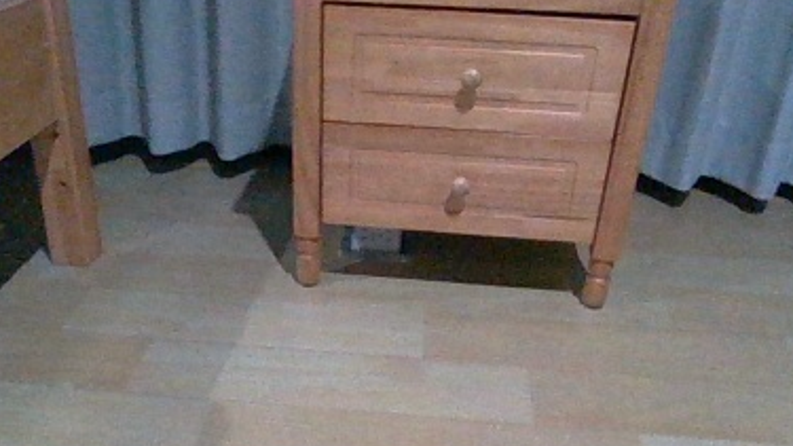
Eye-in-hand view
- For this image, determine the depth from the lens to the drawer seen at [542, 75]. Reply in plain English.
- Maybe 100.0cm.
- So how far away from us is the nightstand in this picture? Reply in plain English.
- 99.2cm, roughly.
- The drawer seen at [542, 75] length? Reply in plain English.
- Approximately 35.5cm.
